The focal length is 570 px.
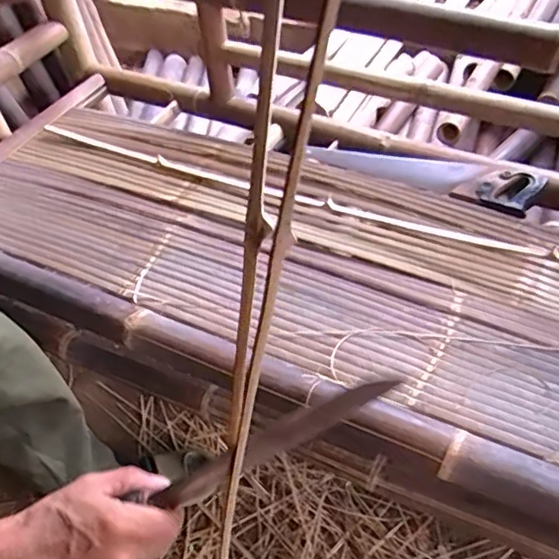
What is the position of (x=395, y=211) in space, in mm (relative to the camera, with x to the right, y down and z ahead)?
(214, -122, 1053)

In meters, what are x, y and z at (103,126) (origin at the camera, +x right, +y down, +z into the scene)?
(-0.394, -0.338, 1.345)

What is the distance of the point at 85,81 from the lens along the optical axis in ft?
4.877

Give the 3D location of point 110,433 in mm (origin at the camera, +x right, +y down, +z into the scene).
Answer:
(-345, 318, 1163)

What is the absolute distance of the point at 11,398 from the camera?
2.403 feet

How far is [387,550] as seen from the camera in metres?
0.937

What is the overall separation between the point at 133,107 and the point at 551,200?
116.3cm

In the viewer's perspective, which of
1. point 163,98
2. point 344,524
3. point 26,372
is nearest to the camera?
point 26,372

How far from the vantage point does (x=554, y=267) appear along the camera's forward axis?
36.49 inches

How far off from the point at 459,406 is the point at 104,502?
1.770ft

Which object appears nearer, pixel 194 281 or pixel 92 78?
pixel 194 281

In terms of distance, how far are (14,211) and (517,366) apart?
998 mm

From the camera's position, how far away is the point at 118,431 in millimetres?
1165

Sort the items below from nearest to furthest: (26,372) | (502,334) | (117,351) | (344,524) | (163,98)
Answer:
(26,372) → (502,334) → (344,524) → (117,351) → (163,98)

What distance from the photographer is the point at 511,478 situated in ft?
2.286

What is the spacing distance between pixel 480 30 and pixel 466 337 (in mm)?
538

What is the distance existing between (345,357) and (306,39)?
2.288 feet

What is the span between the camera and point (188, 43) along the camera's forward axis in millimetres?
2137

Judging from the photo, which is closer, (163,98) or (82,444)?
(82,444)

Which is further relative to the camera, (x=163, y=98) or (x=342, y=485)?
(x=163, y=98)

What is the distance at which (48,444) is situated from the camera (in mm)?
832

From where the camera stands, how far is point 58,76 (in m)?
1.606

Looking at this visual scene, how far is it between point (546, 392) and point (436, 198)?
1.419ft
